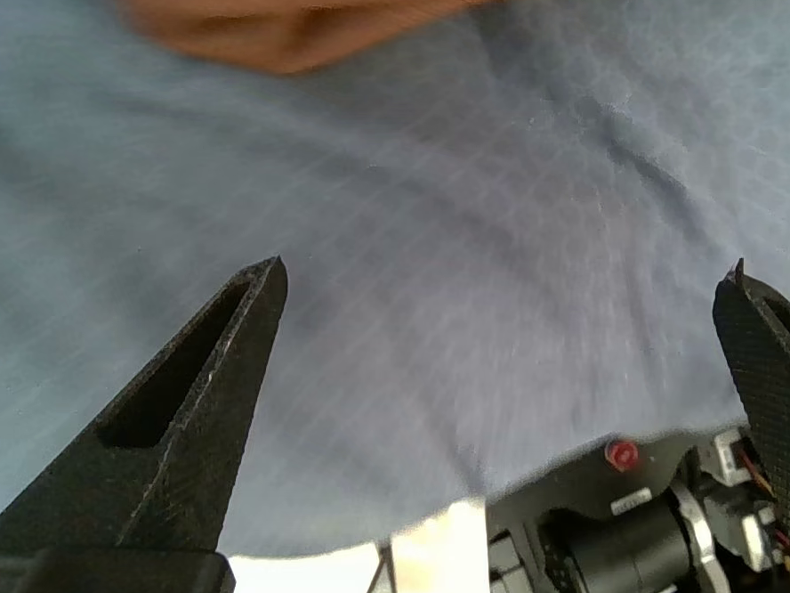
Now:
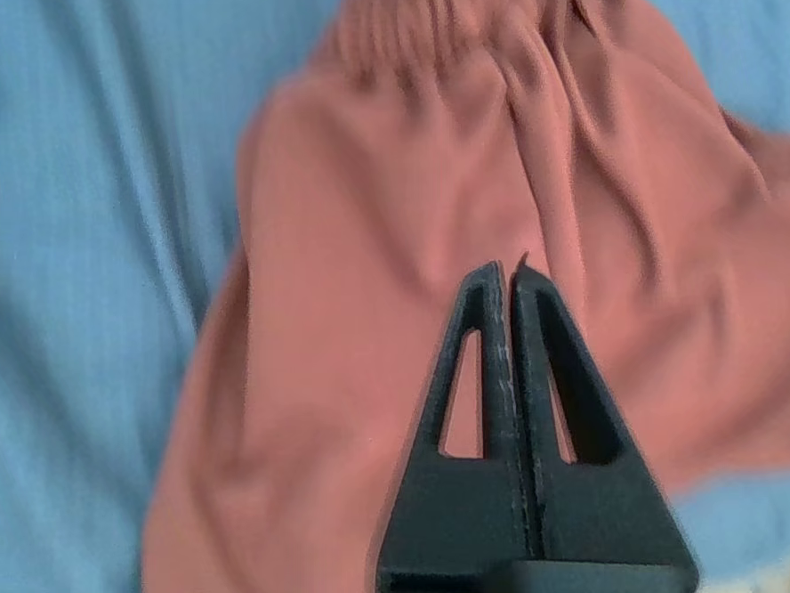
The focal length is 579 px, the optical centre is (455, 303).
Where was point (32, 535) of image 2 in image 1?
out of view
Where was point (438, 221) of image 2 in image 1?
out of view
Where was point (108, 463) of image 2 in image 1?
out of view
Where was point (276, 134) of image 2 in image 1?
out of view
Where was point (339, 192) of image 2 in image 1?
out of view
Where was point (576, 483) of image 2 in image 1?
on the gripper
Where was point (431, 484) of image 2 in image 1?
on the gripper
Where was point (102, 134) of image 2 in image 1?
out of view
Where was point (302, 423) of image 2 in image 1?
out of view
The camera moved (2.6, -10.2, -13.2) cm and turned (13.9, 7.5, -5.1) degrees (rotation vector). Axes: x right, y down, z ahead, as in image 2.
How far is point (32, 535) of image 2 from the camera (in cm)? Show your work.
Same point in image 1: out of view, so can't triangulate
Depth by eye ≈ 25.1 cm
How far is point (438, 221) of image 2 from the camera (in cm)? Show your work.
Same point in image 1: out of view, so can't triangulate
Depth by eye ≈ 26.6 cm
